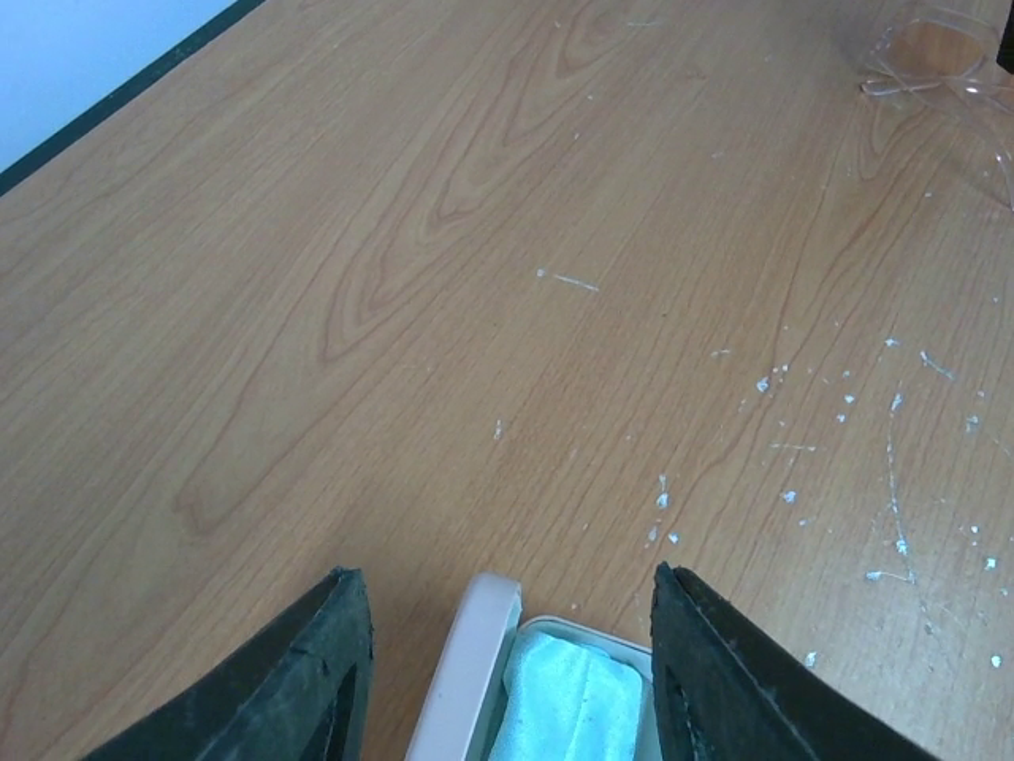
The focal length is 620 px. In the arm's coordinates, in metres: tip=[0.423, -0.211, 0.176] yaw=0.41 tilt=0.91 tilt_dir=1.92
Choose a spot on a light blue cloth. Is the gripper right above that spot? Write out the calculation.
Light blue cloth: at (572, 698)
Spot straight below the gripper: (489, 648)
Offset right in the image ≈ 0.032 m
Offset up in the image ≈ -0.013 m
Image right, in the arm's axes = (cos(yaw), sin(yaw)) = (cos(0.41), sin(0.41)) = (0.917, 0.399)
Image up, in the arm's axes = (-sin(yaw), cos(yaw)) = (-0.399, 0.917)
Move = offset right * image right + offset up * image up = 0.032 * (0.917, 0.399) + (-0.013) * (-0.399, 0.917) = (0.035, 0.001) m
New position = tip + move = (0.423, -0.211) + (0.035, 0.001) = (0.458, -0.210) m
Length of the move = sqrt(0.035^2 + 0.001^2) = 0.035 m
Lined up (within 0.02 m)? 0.035 >= 0.02, so no
